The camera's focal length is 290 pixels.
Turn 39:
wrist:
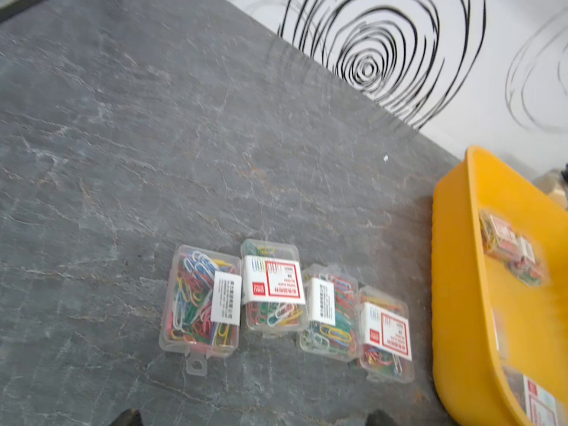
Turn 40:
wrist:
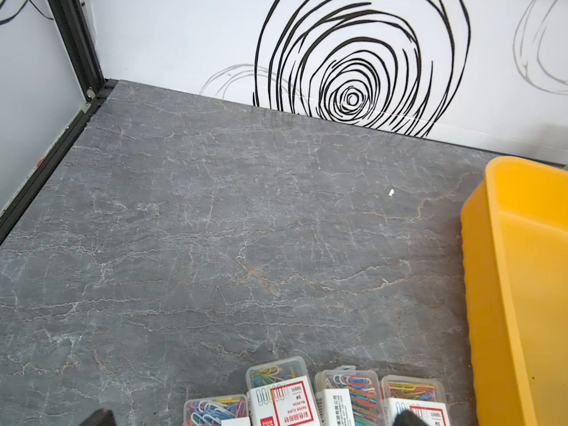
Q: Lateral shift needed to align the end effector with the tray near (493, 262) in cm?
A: right by 22.6
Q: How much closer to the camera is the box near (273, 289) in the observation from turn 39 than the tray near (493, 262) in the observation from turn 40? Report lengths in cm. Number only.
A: 5.0
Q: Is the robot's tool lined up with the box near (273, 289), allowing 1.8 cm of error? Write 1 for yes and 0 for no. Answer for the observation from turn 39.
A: 0
